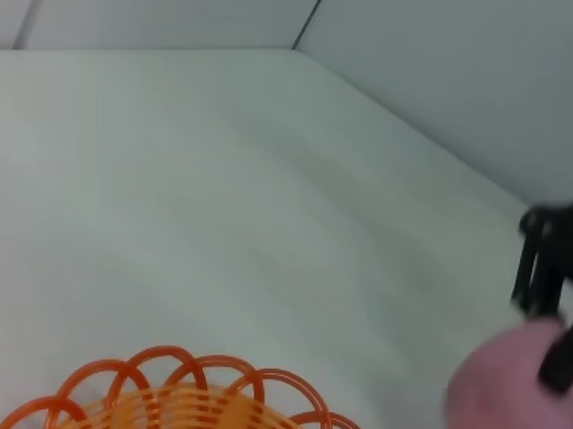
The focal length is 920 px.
Of the spot at (171, 174) and the spot at (272, 43), the one farther from the camera is the spot at (272, 43).
The Euclidean distance from the spot at (396, 169) to the spot at (171, 174) measures 257 mm.
The spot at (248, 349) is at a depth of 427 mm.
The camera is separated from the spot at (511, 132) by 833 mm.
Between the spot at (191, 20) and the spot at (312, 322), the one that comes first in depth is the spot at (312, 322).
In camera coordinates, the spot at (396, 169) has a depth of 747 mm.
